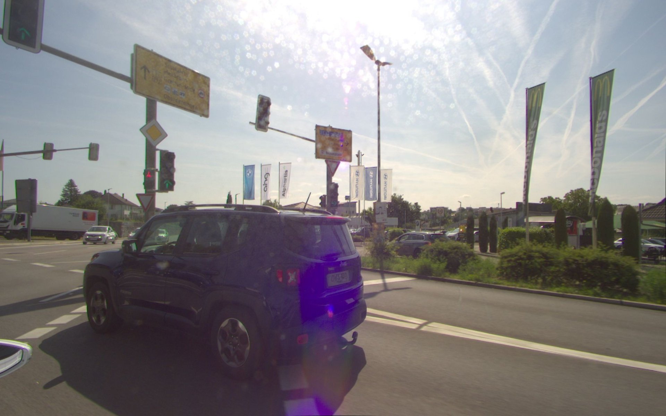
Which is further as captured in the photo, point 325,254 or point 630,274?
point 630,274

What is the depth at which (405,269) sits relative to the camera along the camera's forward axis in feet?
37.4

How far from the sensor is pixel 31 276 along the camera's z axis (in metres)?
9.20

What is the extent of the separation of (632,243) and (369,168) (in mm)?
25099

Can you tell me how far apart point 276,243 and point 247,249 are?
0.33m

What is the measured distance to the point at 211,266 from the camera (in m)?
3.42

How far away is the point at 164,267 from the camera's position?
3.80m

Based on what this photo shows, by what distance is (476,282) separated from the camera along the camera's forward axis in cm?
915

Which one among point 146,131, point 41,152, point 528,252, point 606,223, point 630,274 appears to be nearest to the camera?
point 630,274

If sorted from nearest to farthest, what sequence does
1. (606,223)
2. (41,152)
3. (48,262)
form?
1. (48,262)
2. (606,223)
3. (41,152)

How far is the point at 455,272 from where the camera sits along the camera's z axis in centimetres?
1080

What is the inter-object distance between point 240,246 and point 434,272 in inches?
303

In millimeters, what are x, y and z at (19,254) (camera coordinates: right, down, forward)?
(-13935, 1708, 15101)

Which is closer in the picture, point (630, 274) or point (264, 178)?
point (630, 274)

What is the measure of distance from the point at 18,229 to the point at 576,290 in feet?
150

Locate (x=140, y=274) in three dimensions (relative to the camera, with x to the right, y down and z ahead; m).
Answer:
(-2.27, 0.68, 4.01)

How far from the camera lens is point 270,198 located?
35577 millimetres

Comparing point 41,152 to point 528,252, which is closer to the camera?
point 528,252

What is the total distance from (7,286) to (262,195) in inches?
1139

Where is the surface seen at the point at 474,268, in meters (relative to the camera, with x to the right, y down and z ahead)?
(4.17, 1.55, 10.08)

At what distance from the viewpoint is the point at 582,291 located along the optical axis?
7.64 metres

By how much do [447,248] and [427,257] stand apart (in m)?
0.74

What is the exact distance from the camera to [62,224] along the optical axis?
3745 centimetres
